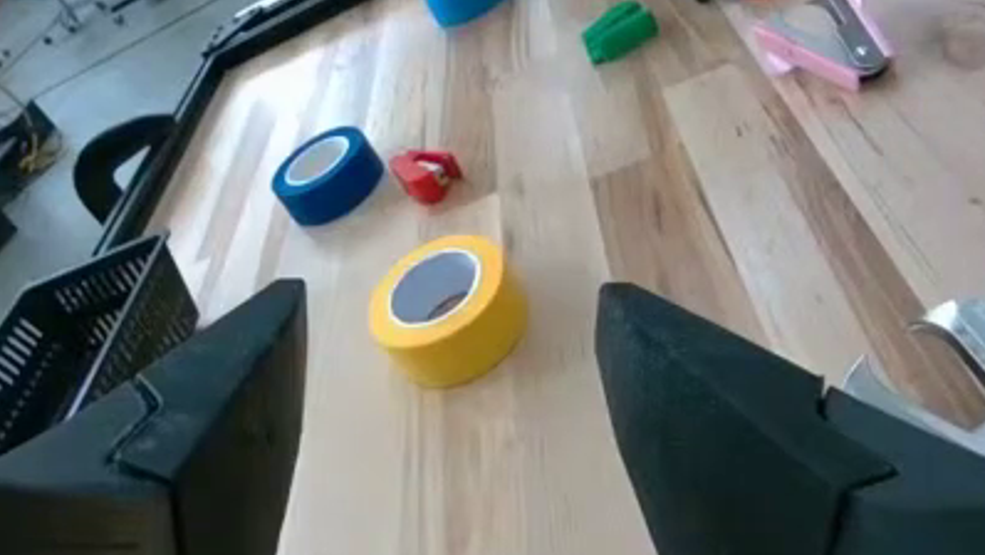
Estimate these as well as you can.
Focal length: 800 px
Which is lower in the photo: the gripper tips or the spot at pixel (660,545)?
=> the spot at pixel (660,545)
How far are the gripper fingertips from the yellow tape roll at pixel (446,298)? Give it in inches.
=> 8.4 in
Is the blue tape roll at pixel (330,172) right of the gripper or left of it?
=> left
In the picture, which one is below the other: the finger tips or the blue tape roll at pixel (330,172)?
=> the finger tips
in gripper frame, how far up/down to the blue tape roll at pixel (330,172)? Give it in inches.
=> 3.4 in down
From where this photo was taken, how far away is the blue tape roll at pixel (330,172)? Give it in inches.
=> 17.6 in
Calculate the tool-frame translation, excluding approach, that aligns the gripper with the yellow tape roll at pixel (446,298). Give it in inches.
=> 0.4 in right; 3.7 in down
